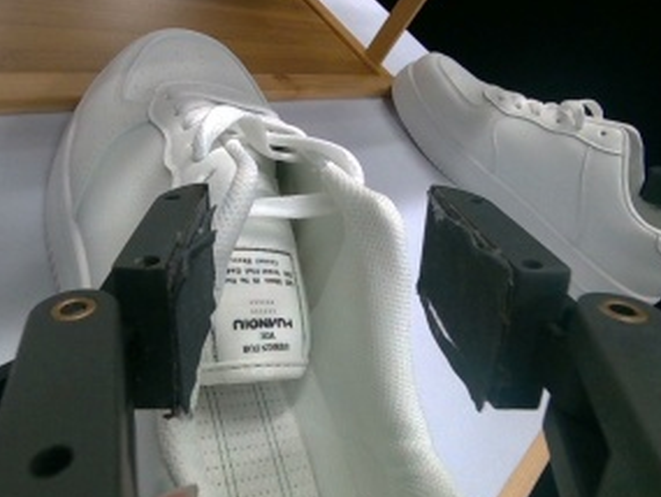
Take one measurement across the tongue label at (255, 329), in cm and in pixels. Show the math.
Real size ≈ 4.3 cm
Edges: (255, 249), (255, 379)
Size in pixels = 379 − 249 = 130 px
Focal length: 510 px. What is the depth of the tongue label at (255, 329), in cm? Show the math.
Distance from the camera = focal length × real size ÷ size in pixels = 510 × 4.3 ÷ 130 = 16.9 cm
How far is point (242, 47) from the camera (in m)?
0.394
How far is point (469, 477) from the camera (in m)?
0.241
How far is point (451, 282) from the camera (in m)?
0.099
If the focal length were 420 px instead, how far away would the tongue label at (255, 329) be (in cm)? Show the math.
Distance from the camera = focal length × real size ÷ size in pixels = 420 × 4.3 ÷ 130 = 13.9 cm
